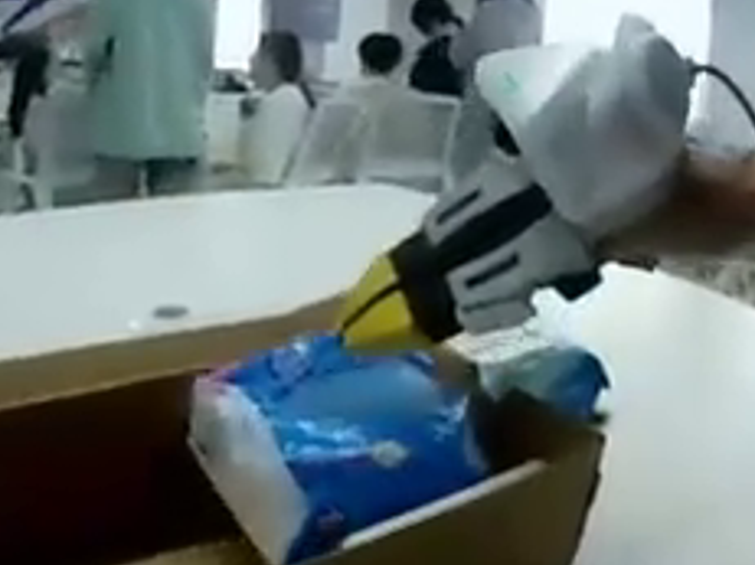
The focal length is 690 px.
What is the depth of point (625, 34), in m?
0.216
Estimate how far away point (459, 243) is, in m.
0.312
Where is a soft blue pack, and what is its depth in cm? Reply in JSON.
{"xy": [325, 442], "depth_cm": 29.7}
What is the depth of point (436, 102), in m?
3.084
